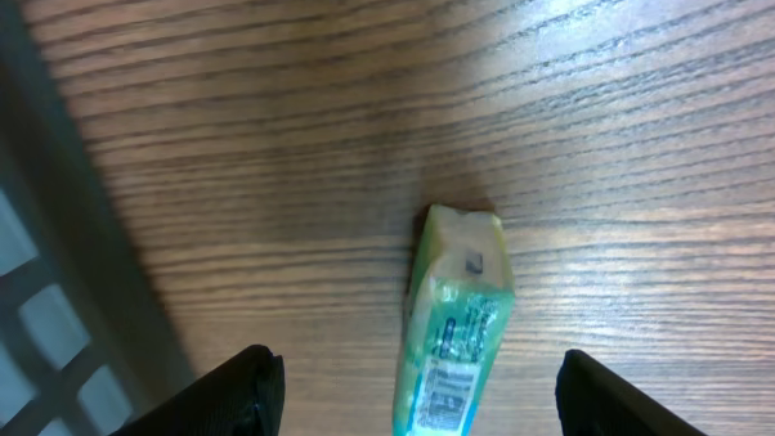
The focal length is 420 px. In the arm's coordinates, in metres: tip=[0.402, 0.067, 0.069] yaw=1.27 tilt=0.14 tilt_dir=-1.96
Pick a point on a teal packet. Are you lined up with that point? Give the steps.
Teal packet: at (461, 288)
Spot straight below the gripper: (422, 305)
Offset right in the picture ≈ 0.011 m
Offset up in the picture ≈ 0.006 m
Picture right, in the arm's axes = (cos(yaw), sin(yaw)) = (cos(1.27), sin(1.27)) = (0.296, 0.955)
Picture up, in the arm's axes = (-sin(yaw), cos(yaw)) = (-0.955, 0.296)
Move = offset right · picture right + offset up · picture up = 0.011 · (0.296, 0.955) + 0.006 · (-0.955, 0.296) = (-0.002, 0.012) m
New position = tip + move = (0.402, 0.067) + (-0.002, 0.012) = (0.400, 0.079) m
Length of the move = √((-0.002)² + 0.012²) = 0.012 m
Lined up (within 0.02 m)? 0.012 < 0.02, so yes
